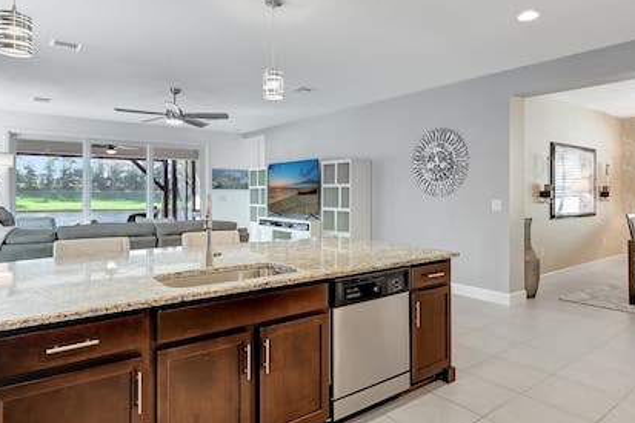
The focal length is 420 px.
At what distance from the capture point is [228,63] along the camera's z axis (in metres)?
4.45

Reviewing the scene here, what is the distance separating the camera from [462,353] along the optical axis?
11.1ft

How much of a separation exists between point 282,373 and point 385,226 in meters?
4.34

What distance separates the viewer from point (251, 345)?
199 cm

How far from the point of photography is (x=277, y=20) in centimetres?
328

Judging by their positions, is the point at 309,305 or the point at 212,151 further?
the point at 212,151

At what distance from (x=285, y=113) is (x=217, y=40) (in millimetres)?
3445

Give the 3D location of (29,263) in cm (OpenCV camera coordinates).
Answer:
(-164, 29, 248)

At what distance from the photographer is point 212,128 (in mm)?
8979

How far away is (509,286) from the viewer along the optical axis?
4.68 metres

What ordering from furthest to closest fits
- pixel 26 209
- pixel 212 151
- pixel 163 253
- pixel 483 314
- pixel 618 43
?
pixel 212 151 > pixel 26 209 > pixel 483 314 > pixel 618 43 > pixel 163 253

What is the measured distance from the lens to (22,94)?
6.00 meters

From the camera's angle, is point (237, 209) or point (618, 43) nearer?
point (618, 43)

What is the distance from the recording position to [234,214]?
384 inches

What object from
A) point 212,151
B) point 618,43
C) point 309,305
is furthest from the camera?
point 212,151

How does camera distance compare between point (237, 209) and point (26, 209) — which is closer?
point (26, 209)

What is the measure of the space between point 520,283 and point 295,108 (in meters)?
4.18

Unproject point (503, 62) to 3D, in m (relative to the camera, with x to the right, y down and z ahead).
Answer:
(1.96, -1.57, 4.26)

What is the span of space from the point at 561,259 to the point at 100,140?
8.31 m

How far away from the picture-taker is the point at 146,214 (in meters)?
8.49

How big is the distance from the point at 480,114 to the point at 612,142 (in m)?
4.04

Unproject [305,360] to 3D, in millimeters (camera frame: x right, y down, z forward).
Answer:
(-59, 763, 2187)

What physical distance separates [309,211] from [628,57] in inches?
188
